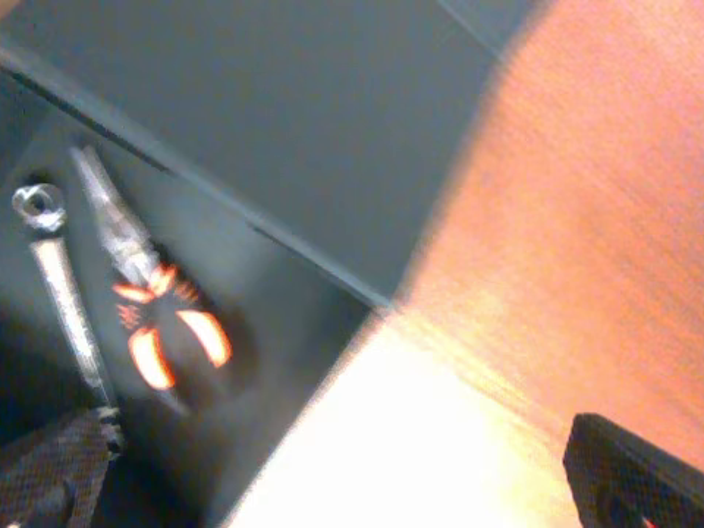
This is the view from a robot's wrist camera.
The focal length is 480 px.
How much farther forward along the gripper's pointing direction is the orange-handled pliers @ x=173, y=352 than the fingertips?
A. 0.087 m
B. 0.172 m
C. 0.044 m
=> B. 0.172 m
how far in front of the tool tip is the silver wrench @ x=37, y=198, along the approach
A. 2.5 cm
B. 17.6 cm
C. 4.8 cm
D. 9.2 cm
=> B. 17.6 cm
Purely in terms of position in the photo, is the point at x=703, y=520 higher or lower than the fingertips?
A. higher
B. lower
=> B. lower
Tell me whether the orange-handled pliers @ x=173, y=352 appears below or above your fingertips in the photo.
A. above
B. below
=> A. above
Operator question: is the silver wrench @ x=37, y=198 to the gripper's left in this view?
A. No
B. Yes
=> B. Yes
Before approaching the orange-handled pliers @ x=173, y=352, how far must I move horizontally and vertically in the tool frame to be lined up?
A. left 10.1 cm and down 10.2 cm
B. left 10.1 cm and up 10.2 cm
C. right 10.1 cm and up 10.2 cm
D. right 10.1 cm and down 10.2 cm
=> A. left 10.1 cm and down 10.2 cm
